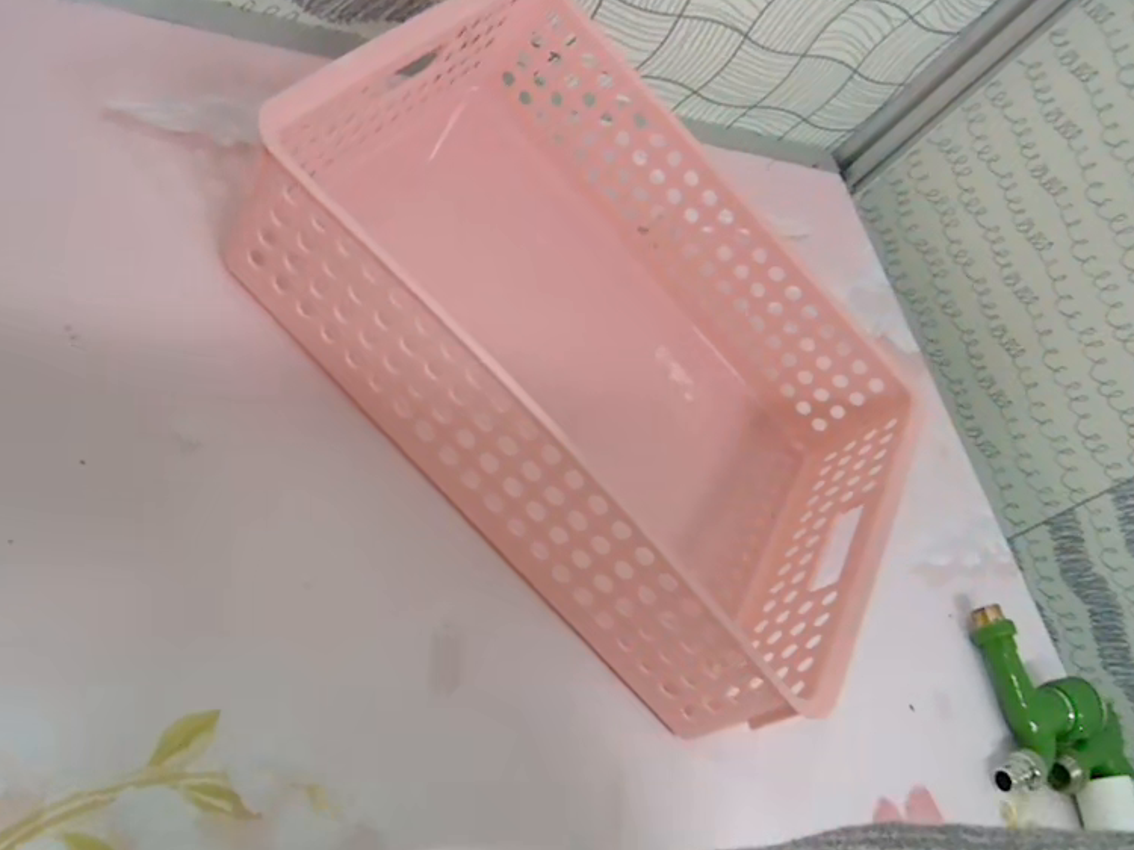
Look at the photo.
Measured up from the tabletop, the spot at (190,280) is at 0 cm.
